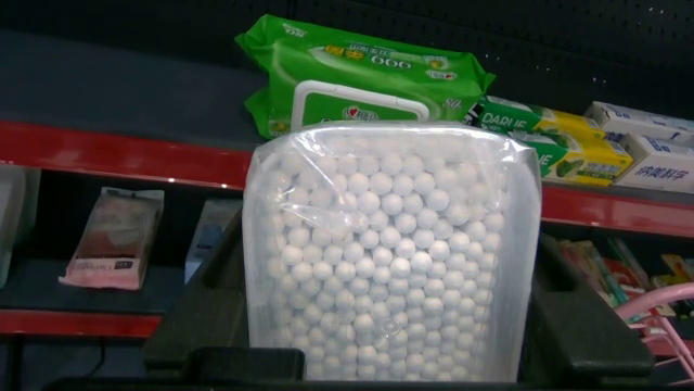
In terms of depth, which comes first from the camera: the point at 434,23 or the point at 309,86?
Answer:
the point at 309,86
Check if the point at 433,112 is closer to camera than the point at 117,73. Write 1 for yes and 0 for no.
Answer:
1
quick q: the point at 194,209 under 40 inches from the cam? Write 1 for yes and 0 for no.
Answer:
1
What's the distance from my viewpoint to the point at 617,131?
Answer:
17.6 inches
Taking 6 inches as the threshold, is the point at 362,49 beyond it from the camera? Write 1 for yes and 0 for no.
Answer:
1
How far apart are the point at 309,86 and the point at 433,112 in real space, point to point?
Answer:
4.3 inches
